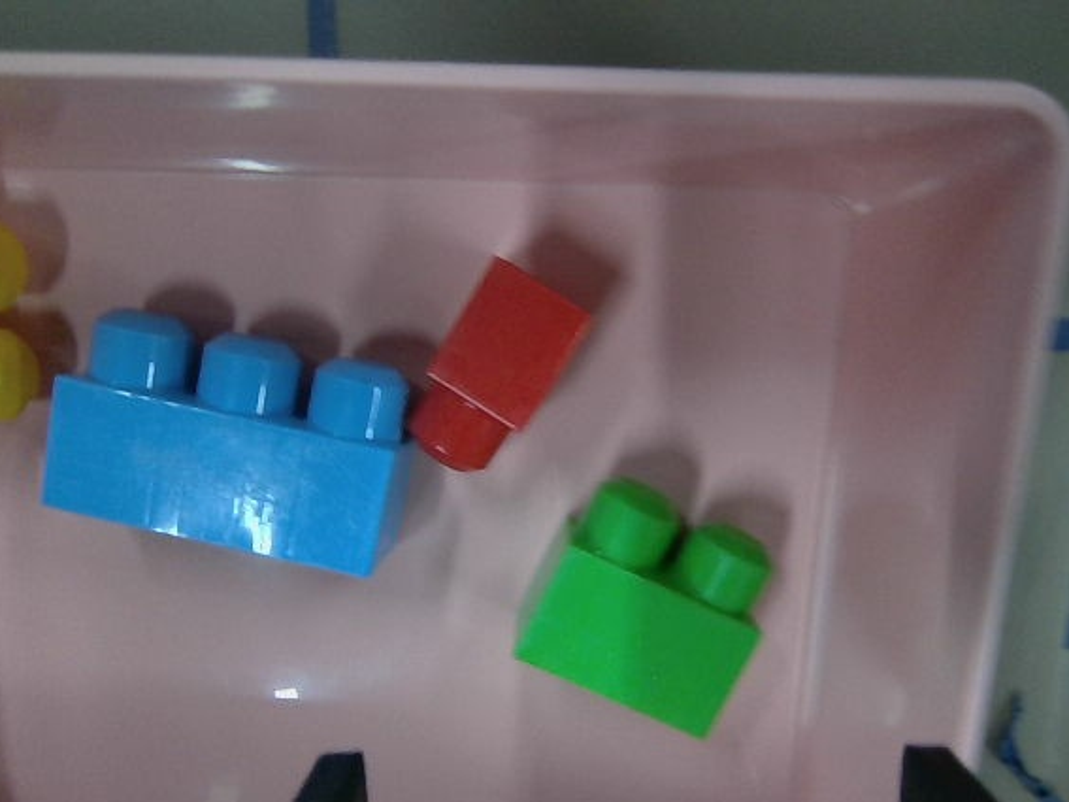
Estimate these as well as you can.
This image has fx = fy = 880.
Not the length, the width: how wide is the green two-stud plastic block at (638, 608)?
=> about 6.3 centimeters
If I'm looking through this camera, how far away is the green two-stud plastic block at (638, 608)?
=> about 24.6 centimeters
